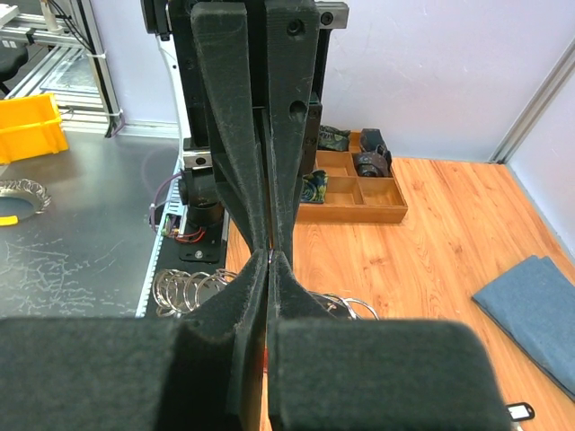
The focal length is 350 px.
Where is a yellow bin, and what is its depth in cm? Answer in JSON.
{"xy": [30, 130], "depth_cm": 70.8}
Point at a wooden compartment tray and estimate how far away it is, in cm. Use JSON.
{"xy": [356, 199], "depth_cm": 75.1}
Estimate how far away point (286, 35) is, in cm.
14.1
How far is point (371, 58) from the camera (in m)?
0.77
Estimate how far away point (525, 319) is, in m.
0.59
